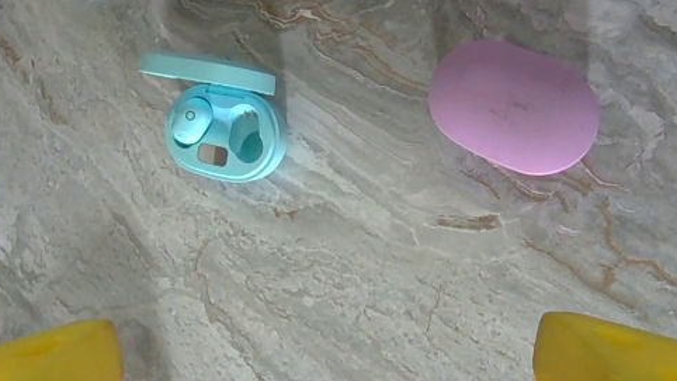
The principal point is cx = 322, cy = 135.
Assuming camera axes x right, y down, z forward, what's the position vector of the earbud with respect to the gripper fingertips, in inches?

-2.2, -1.8, 5.8

